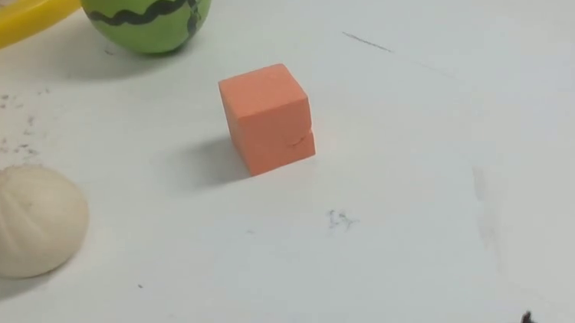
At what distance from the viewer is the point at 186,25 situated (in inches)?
16.36

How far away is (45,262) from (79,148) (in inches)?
3.73

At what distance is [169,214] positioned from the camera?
330 millimetres

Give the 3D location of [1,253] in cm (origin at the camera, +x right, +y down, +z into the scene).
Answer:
(-11.7, 3.8, 29.2)

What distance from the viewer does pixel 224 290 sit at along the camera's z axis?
0.290 metres

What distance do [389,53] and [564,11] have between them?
0.365 feet

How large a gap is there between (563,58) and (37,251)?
28.8cm

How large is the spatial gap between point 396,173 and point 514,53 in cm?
12.0

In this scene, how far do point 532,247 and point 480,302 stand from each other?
0.037 meters

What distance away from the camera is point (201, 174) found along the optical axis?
350 millimetres

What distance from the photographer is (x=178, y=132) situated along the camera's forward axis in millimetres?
379

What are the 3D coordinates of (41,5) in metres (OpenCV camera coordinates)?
(-0.163, -0.103, 0.481)

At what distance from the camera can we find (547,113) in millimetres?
349

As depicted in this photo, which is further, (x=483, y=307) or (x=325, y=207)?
(x=325, y=207)

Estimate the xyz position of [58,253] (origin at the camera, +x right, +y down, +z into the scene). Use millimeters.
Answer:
(-97, 40, 301)

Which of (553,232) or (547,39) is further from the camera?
(547,39)

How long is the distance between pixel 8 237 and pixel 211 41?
0.201 metres

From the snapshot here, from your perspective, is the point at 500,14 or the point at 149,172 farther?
the point at 500,14

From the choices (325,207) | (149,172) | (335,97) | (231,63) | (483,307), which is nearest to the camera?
(483,307)

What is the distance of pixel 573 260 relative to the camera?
10.89 inches

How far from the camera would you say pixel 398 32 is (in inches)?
16.78

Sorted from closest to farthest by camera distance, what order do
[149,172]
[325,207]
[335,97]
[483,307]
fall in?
1. [483,307]
2. [325,207]
3. [149,172]
4. [335,97]

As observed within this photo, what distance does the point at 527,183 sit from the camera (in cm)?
31.4
